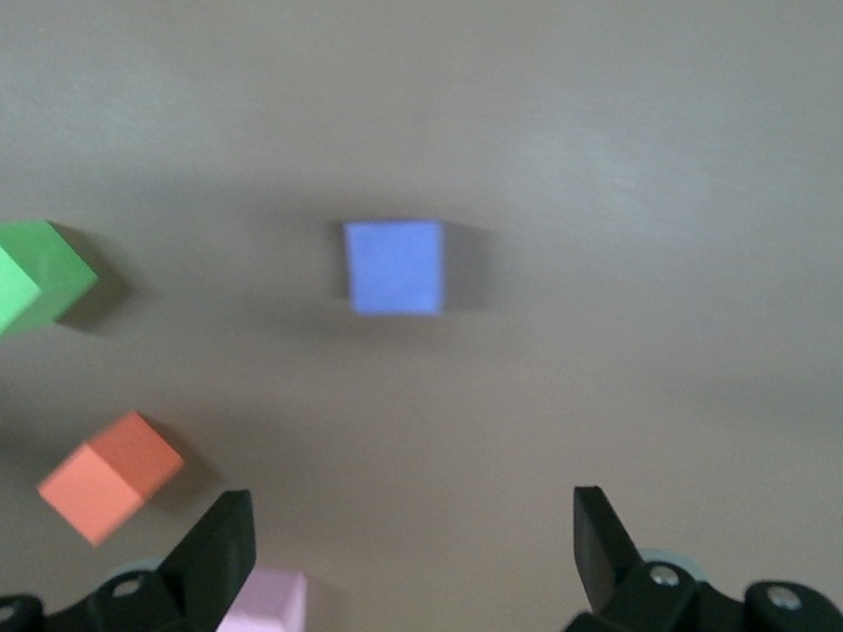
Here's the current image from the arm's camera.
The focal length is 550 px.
Q: From the camera's view, which side of the orange block near (111, 476), right or left, is farther from the gripper?
A: left
Q: Which way do you tap the pink block near (270, 603), left or right in this view, to close the gap between it and the green block near (42, 276)?
A: left
Q: Which way should the camera pan to push the orange block near (111, 476) out of the frame as quickly as possible: right or left?
A: right
Q: With a horizontal ruler's zero at the left edge of the photo, which has the smaller reading, the sky-blue block near (396, 259) or the green block near (42, 276)?
A: the green block
